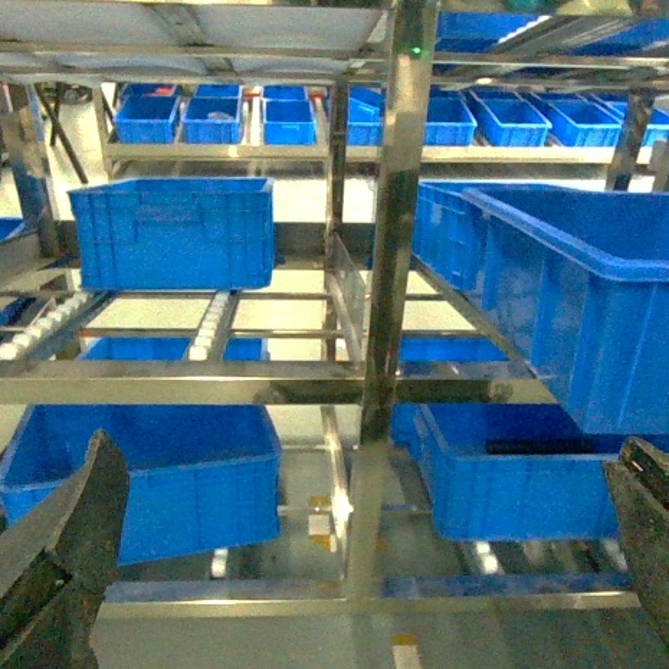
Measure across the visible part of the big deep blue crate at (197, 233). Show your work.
Physical span: about 31.2 cm
Edges: (78, 233), (274, 233)
Span in pixels = 274 - 78 = 196 px
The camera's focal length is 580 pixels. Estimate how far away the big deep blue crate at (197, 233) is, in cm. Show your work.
Depth = focal length * physical span / span in pixels = 580 * 31.2 / 196 = 92.3 cm
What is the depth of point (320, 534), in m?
1.325
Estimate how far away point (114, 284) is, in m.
0.949
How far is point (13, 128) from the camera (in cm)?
116.1
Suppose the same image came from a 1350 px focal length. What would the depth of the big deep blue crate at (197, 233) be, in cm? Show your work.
Depth = focal length * physical span / span in pixels = 1350 * 31.2 / 196 = 214.9 cm
